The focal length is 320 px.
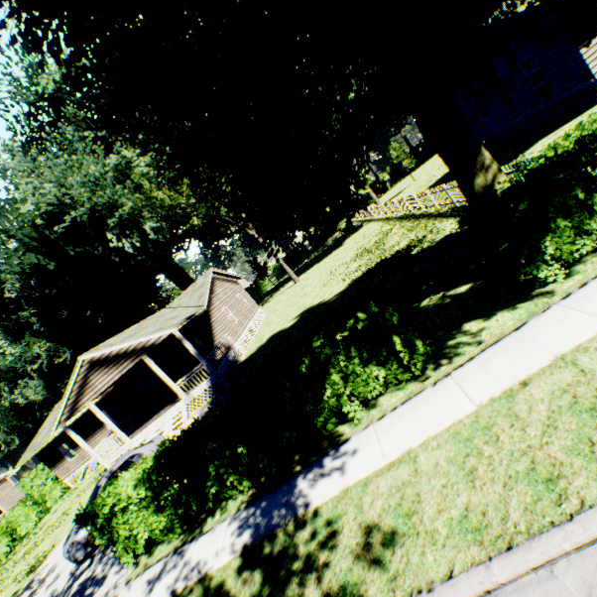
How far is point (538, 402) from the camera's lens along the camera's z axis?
439 centimetres

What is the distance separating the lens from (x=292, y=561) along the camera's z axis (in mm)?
4972

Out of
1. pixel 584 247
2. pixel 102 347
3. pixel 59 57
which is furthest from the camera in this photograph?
pixel 102 347

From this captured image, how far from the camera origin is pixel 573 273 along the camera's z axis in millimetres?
6233

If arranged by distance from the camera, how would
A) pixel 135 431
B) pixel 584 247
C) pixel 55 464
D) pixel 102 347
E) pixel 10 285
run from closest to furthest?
pixel 584 247, pixel 102 347, pixel 135 431, pixel 55 464, pixel 10 285

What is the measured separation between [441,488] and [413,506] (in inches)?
18.6

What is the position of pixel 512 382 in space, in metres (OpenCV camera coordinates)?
(3.33, 1.31, 4.97)

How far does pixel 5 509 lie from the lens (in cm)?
3106

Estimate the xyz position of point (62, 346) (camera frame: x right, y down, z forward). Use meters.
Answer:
(-28.43, 5.85, 37.87)

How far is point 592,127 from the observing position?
234 inches

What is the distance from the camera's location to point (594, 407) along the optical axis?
12.6ft

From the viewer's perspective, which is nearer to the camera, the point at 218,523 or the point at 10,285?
the point at 218,523

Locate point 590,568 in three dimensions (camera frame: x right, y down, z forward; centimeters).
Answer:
(264, 244, 286)

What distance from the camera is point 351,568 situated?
13.9 ft

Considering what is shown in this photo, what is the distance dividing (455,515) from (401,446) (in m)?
1.54

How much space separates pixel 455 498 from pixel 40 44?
10571 mm

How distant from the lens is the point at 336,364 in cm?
687

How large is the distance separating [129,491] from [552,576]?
8318mm

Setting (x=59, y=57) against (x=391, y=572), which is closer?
(x=391, y=572)

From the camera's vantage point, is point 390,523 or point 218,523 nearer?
point 390,523

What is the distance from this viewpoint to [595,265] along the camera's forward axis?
6007mm

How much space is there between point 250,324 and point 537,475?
984 inches

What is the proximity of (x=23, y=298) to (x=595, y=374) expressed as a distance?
47.2m
